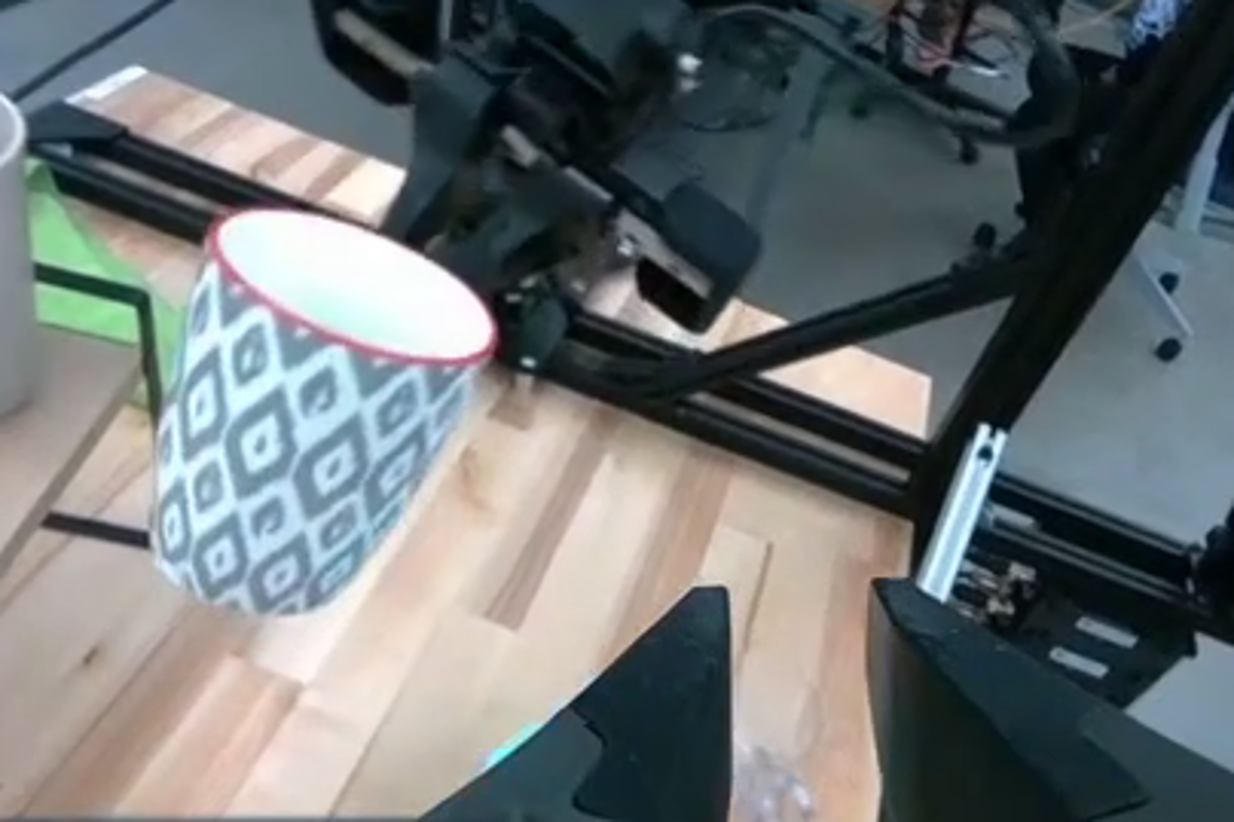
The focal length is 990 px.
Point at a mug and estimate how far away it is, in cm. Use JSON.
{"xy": [313, 414], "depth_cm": 27.2}
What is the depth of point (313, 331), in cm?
25.9
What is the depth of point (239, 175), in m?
0.78
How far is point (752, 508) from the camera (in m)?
0.71
